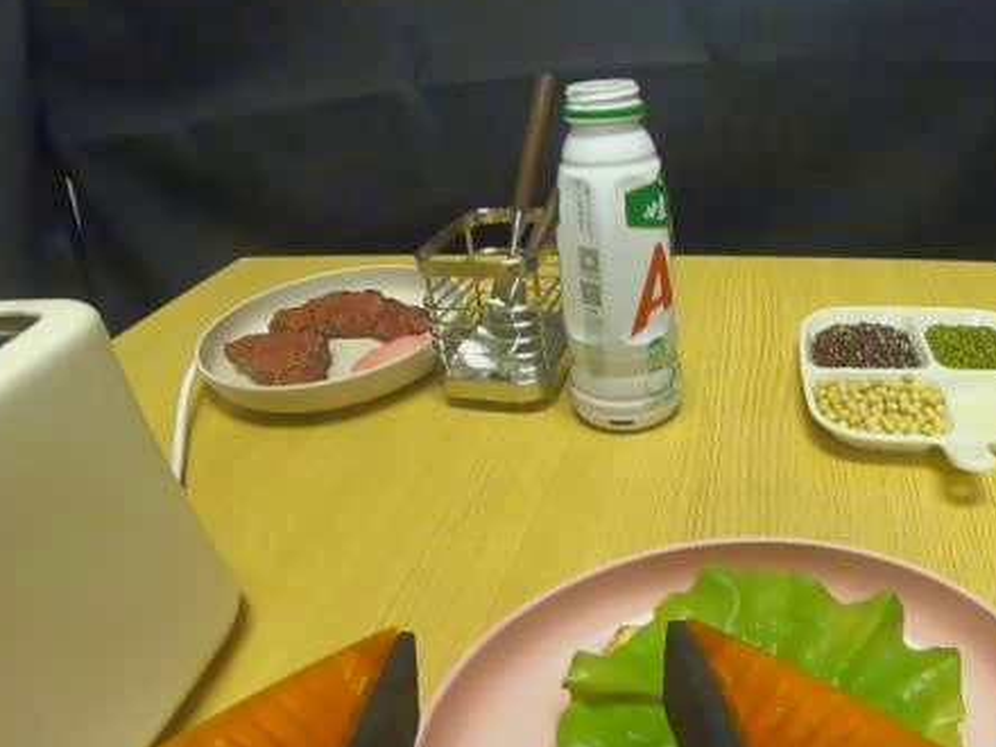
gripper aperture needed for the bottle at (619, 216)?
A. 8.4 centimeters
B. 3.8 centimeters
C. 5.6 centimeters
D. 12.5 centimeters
C.
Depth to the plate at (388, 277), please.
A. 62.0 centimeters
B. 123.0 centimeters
A.
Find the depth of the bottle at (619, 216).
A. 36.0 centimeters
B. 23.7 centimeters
A.
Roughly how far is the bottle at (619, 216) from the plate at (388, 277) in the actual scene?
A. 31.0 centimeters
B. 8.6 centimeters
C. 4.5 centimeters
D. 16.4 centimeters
A.
